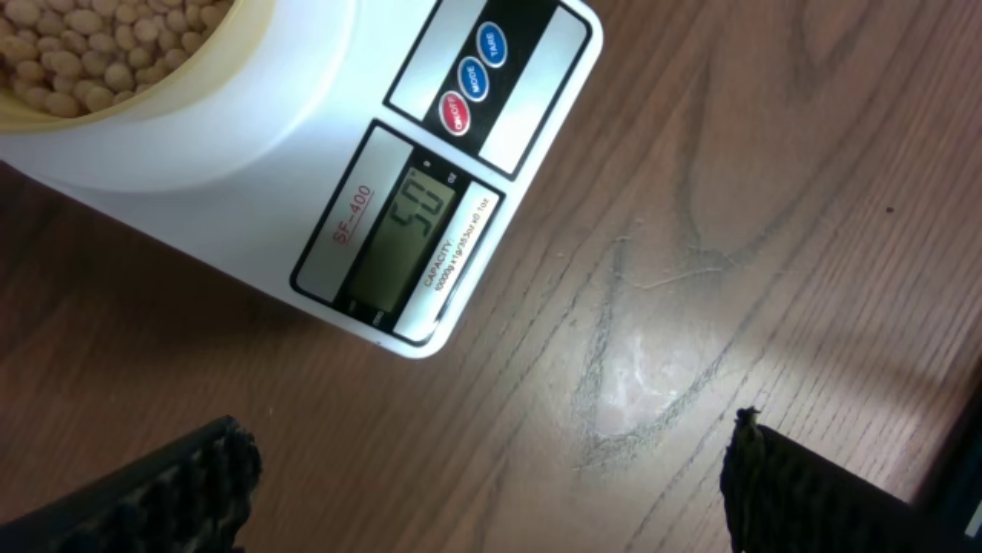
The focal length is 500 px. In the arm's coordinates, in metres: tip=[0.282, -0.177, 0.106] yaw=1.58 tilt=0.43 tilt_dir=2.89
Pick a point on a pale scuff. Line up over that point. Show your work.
Pale scuff: pixel (637, 377)
Where the gripper would land: (460, 346)
Offset right in the image ≈ 0.079 m
Offset up in the image ≈ -0.015 m
Image right, in the arm's axes = (cos(yaw), sin(yaw)) = (cos(1.58), sin(1.58)) = (-0.009, 1.000)
Image up, in the arm's axes = (-sin(yaw), cos(yaw)) = (-1.000, -0.009)
Move = offset right * image right + offset up * image up = 0.079 * (-0.009, 1.000) + (-0.015) * (-1.000, -0.009) = (0.014, 0.079) m
Target = tip + move = (0.282, -0.177) + (0.014, 0.079) = (0.296, -0.098) m
Distance to move = sqrt(0.014^2 + 0.079^2) = 0.080 m
Lined up already (within 0.02 m)? 0.080 >= 0.02, so no
